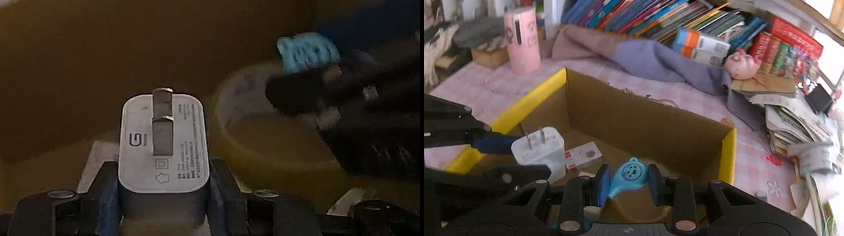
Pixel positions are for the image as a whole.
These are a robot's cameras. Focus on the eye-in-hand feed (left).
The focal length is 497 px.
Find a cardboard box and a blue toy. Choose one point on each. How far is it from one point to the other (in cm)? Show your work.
Cardboard box: pixel (101, 46), depth ≈ 28.3 cm
Blue toy: pixel (308, 51), depth ≈ 20.0 cm
Difference in the image plane ≈ 9.6 cm
Depth difference = 28.3 − 20.0 = 8.3 cm
Distance = √(difference in the image plane² + depth difference²) = √(9.6² + 8.3²) = 12.7 cm
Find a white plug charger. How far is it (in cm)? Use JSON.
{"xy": [164, 156], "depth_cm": 12.5}
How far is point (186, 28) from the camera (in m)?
0.300
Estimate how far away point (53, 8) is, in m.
0.257
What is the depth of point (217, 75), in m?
0.335
